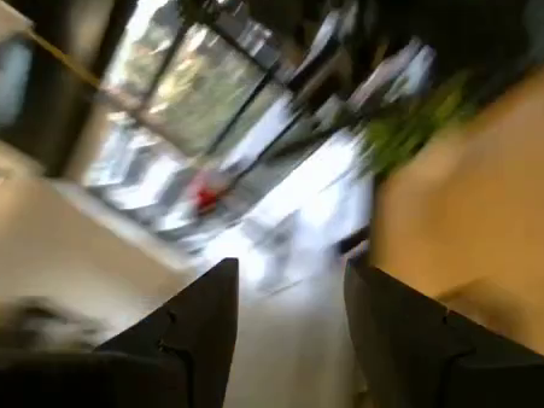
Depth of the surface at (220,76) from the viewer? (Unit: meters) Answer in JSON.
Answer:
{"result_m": 3.4}
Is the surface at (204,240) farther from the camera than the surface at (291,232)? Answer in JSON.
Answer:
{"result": true}
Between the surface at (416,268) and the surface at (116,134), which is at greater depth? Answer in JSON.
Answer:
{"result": "surface at (116,134)"}
